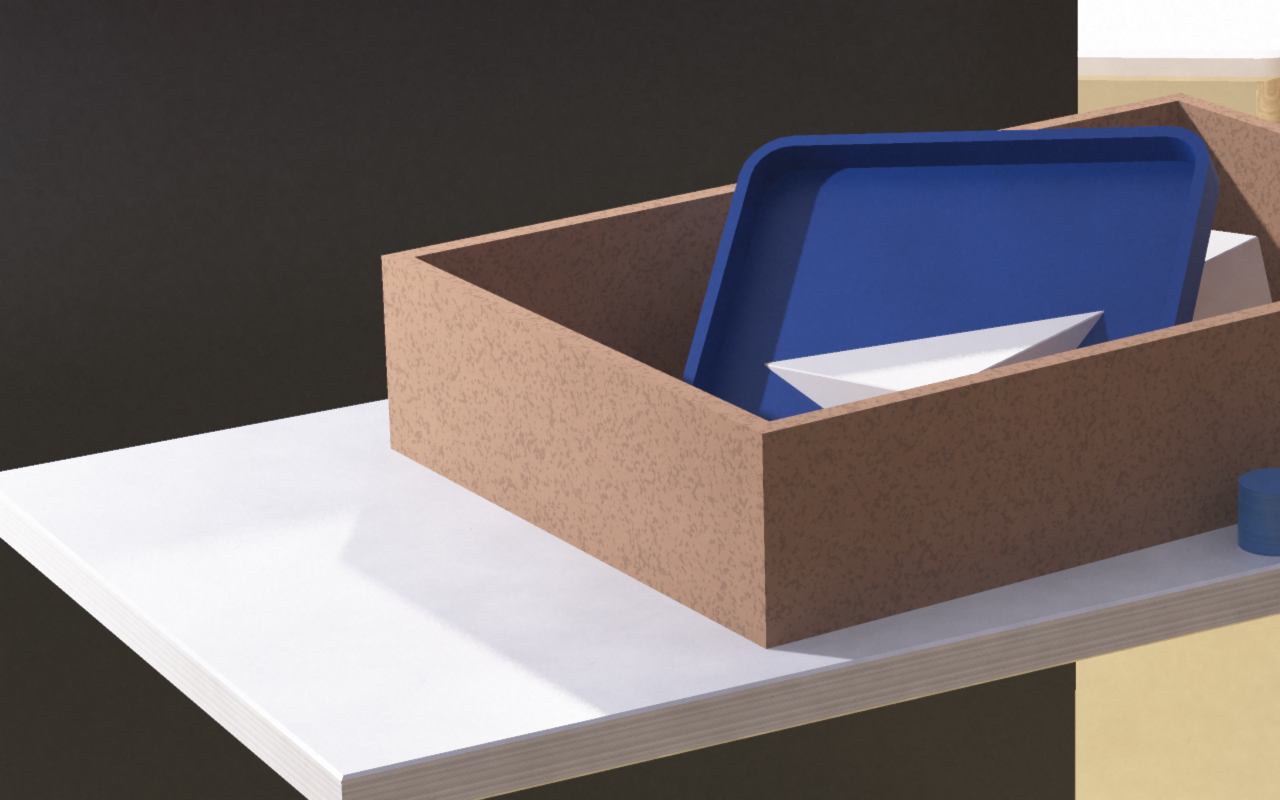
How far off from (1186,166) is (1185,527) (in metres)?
0.244

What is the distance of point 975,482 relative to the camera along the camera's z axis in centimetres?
247.2

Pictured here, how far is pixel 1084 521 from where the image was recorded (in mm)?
2522

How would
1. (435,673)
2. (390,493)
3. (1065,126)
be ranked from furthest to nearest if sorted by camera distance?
(1065,126)
(390,493)
(435,673)

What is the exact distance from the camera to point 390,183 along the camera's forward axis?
10.119ft

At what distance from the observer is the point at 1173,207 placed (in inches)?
105.40

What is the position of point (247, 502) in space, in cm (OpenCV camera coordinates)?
(-22.7, 5.9, 266.2)

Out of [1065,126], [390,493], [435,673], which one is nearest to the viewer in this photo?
[435,673]

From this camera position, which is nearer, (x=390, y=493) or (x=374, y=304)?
(x=390, y=493)

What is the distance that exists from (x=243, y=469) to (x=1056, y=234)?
1.632 ft

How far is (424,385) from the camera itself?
269.3 cm

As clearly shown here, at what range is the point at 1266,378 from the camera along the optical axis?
8.424 feet

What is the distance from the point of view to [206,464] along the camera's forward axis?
107.35 inches

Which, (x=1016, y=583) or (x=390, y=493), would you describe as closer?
(x=1016, y=583)

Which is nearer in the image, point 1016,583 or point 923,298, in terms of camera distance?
point 1016,583

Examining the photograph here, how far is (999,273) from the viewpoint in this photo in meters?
2.693

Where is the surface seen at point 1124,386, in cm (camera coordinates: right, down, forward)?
(26.4, -0.7, 251.2)

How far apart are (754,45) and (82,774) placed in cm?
67.9

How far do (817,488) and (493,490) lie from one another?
0.291 m

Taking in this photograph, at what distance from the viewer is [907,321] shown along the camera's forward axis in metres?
2.695

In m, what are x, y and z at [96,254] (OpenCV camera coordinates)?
(-0.354, -0.095, 2.997)

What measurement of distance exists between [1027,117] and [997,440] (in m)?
0.872

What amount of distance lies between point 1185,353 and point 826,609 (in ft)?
0.851
